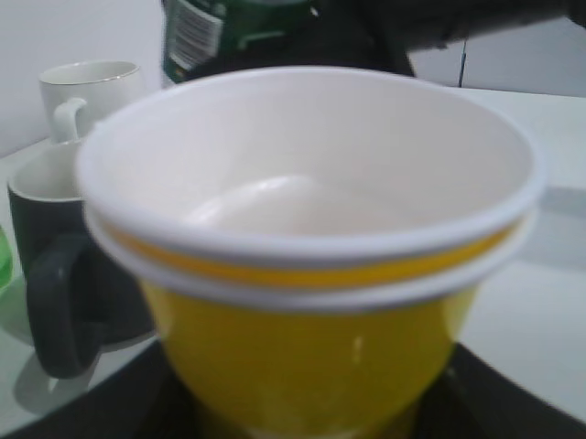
Tell me the distance between the surface at (x=548, y=208) and the surface at (x=35, y=193).
a: 328.3 cm
b: 152.6 cm
c: 33.0 cm
d: 70.9 cm
c
Give me the depth of the surface at (x=548, y=208).
a: 47.0 cm
b: 33.1 cm
b
The surface at (x=84, y=304) is how far from the camera?
a: 86.8 cm
b: 54.0 cm
c: 33.6 cm
d: 21.0 cm
d
Is the surface at (x=469, y=80) more than 40 cm from where the picture was taken?
a: No
b: Yes
b
How far does the surface at (x=35, y=193) lie from the point of view of this shot?
a: 11.7 cm
b: 21.8 cm
c: 76.4 cm
d: 40.8 cm
b
Nearer to camera: the surface at (x=571, y=335), or the surface at (x=472, y=50)?
a: the surface at (x=571, y=335)
b: the surface at (x=472, y=50)
a
If you stretched a string from the surface at (x=84, y=304) straight to the surface at (x=472, y=50), how long would it be?
a: 29.5 cm
b: 101.1 cm
c: 186.9 cm
d: 54.6 cm
d
depth of the surface at (x=145, y=44)
a: 58.0 cm
b: 123.2 cm
c: 84.5 cm
a
